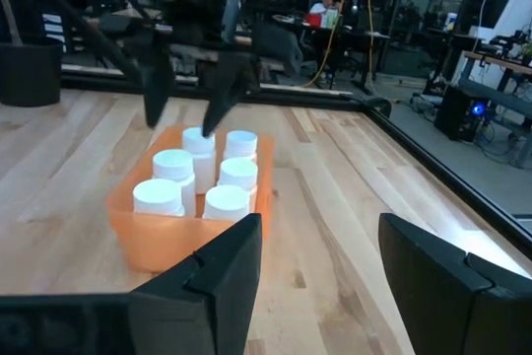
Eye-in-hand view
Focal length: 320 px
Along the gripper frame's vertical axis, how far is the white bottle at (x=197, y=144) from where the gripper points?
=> down by 2.9 centimeters
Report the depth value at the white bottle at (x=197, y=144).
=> approx. 33.4 centimeters
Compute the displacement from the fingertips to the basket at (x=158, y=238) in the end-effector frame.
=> left by 11.4 centimeters; down by 6.9 centimeters; forward by 10.9 centimeters
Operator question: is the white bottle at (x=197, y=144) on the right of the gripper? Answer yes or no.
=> no
